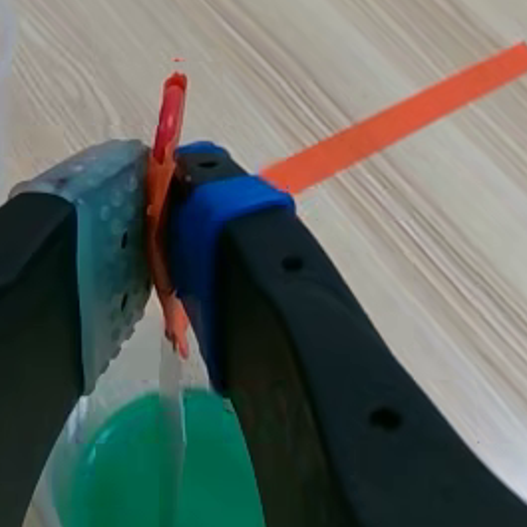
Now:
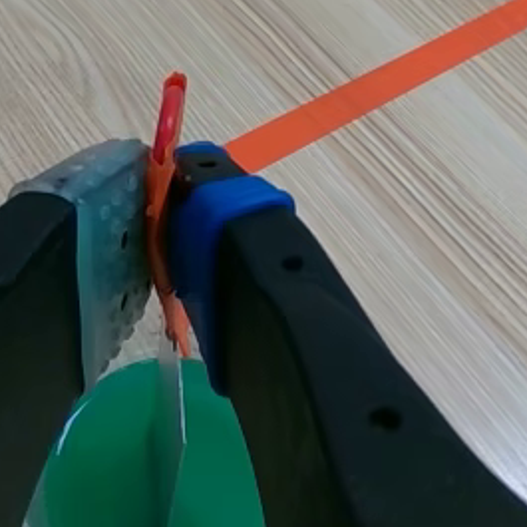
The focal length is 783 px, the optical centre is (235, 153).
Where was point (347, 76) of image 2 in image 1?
[349, 121]
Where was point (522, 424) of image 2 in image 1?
[508, 454]
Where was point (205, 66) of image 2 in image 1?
[217, 109]
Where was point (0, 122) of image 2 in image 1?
[24, 158]
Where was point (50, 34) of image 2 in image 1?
[70, 74]
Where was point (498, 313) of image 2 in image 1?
[488, 349]
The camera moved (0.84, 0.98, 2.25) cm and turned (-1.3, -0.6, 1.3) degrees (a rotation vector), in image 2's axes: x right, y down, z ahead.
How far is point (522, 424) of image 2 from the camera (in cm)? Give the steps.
In image 1: (508, 454)
Lens distortion: small
With the camera's turn undone = (508, 454) rotated by (1.3, 0.6, -1.3) degrees = (521, 429)
Disparity in y = 429 - 424 = 5 px, too small to triangulate
Estimated depth ≈ 29.1 cm
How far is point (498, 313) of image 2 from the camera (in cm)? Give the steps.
In image 1: (488, 349)
Lens distortion: small
With the camera's turn undone = (488, 349) rotated by (1.3, 0.6, -1.3) degrees = (500, 325)
Disparity in y = 325 - 313 = 12 px
Pixels from centre = 325 - 153 = 172 px
Depth = (focal length · move down - pixels from centre · move ahead) / disparity = (783 · 0.98 - 172 · 2.25) / 12 = (767.34 - 387) / 12 = 380.34 / 12 = 31.7 cm
